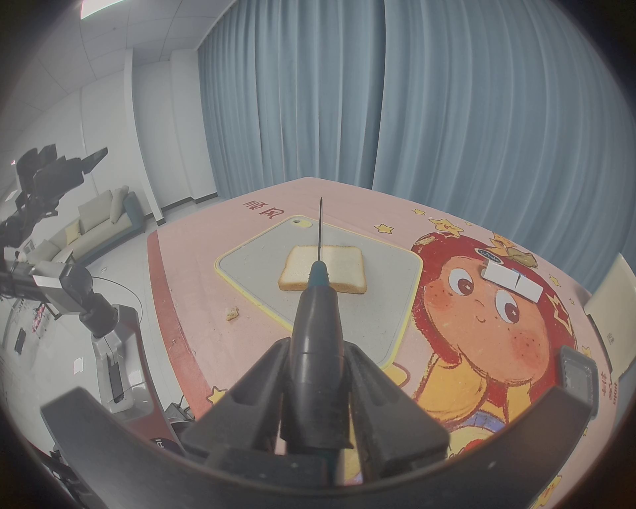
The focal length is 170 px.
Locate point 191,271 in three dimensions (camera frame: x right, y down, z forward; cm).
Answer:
(-18.9, 2.5, 22.2)

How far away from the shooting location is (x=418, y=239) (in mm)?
289

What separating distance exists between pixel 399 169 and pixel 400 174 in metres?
0.03

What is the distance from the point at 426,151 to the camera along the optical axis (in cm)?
70.7

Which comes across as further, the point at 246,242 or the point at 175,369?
the point at 246,242

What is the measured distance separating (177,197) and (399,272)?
3882 mm

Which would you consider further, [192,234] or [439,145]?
[439,145]

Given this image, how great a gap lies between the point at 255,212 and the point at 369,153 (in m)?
0.84

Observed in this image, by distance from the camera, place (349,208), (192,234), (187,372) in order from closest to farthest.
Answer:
1. (187,372)
2. (192,234)
3. (349,208)

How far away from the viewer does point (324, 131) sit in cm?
102.6

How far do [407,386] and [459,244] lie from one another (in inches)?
11.40

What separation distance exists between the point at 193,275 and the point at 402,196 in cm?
102.1

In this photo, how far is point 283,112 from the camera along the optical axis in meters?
1.15

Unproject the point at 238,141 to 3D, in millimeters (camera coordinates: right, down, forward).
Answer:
(-943, -1352, 1722)

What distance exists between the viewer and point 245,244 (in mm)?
273

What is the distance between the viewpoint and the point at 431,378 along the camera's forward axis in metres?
0.11

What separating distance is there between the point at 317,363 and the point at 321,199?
42.7 cm

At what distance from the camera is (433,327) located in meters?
0.15

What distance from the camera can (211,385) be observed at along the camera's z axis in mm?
109

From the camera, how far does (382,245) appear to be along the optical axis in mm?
267

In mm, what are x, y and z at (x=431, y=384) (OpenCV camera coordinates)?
(97, 111, 108)

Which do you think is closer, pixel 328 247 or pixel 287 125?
pixel 328 247

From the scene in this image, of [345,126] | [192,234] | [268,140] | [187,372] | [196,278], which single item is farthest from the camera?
[268,140]
